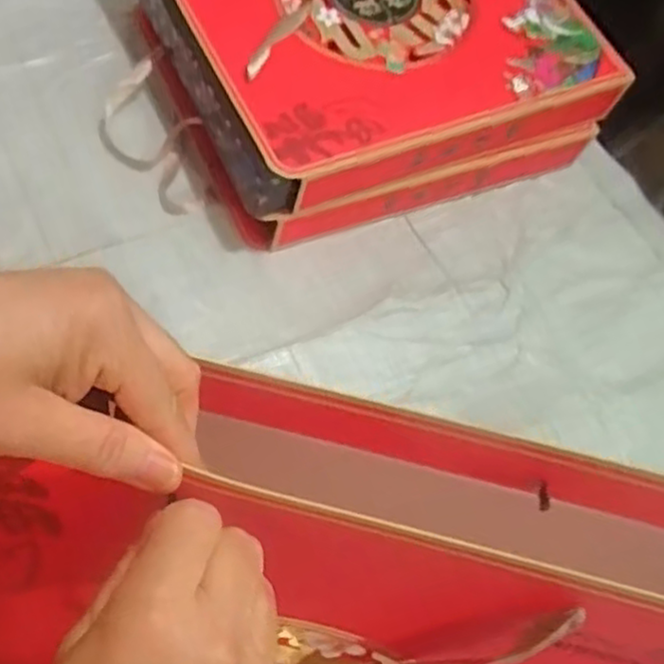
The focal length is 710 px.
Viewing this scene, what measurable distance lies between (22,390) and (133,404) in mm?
40

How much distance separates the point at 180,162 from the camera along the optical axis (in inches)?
35.70

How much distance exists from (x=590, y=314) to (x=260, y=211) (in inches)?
15.91

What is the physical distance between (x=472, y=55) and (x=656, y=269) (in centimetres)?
33.8

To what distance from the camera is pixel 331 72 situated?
0.886 m

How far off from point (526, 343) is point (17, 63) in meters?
0.722

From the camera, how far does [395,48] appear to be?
91.6 cm

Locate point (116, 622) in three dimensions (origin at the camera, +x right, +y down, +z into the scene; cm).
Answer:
(-6.7, 9.1, 20.4)

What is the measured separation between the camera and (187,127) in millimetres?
891

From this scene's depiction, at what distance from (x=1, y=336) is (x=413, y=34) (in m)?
0.824

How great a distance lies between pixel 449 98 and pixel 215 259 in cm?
30.5

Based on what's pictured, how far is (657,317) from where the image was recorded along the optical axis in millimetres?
955

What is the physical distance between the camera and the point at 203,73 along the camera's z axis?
84.8 cm

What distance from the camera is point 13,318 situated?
0.682 feet

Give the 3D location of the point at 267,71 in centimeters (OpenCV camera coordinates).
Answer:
(-8.3, -27.7, 85.1)

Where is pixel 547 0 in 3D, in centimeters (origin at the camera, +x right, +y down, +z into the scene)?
(23.1, -37.5, 101.0)

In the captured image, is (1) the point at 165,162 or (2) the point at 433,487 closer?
(2) the point at 433,487

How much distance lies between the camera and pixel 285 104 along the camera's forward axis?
0.840 metres

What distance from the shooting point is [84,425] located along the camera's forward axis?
22.4 centimetres
